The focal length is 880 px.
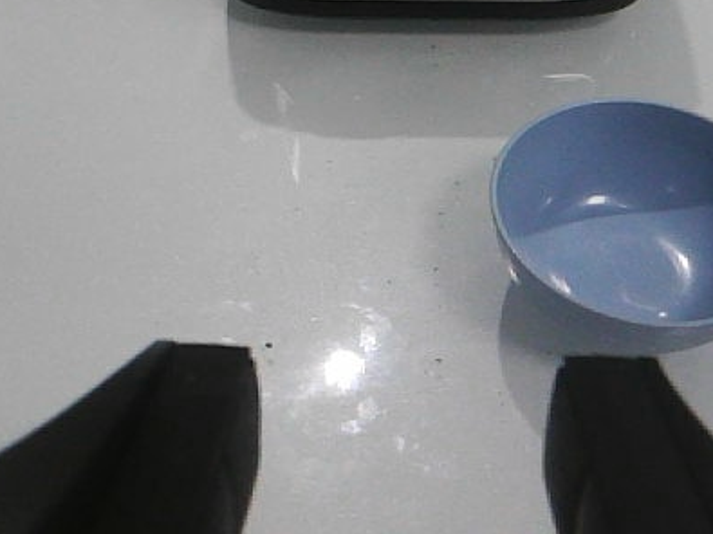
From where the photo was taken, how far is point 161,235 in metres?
0.454

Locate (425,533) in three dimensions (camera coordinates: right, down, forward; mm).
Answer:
(27, 104, 355)

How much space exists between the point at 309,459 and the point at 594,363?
280mm

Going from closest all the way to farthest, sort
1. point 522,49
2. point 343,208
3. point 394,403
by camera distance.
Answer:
point 394,403 < point 343,208 < point 522,49

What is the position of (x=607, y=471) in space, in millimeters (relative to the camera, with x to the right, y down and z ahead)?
(25, 21, 90)

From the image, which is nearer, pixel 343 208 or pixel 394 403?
pixel 394 403

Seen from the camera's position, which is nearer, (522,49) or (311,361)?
(311,361)

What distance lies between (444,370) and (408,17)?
9.69 inches

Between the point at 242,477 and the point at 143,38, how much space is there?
48.8 centimetres

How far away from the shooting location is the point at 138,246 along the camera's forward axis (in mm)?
450

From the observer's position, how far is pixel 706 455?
0.302ft

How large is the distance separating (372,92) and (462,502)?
251 mm

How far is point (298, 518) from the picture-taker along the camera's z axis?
36.2cm

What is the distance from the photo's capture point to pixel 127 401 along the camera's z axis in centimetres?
10.1

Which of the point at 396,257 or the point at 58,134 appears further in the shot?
the point at 58,134

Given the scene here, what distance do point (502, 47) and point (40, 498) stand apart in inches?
19.52

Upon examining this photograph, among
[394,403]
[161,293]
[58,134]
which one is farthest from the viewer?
[58,134]

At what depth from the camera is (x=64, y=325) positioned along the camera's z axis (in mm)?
423

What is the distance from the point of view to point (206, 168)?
48.2cm

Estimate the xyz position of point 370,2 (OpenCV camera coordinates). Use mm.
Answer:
(9, -160, 528)

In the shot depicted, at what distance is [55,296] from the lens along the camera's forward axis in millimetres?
433

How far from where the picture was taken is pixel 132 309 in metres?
0.427

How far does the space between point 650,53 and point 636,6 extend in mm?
49
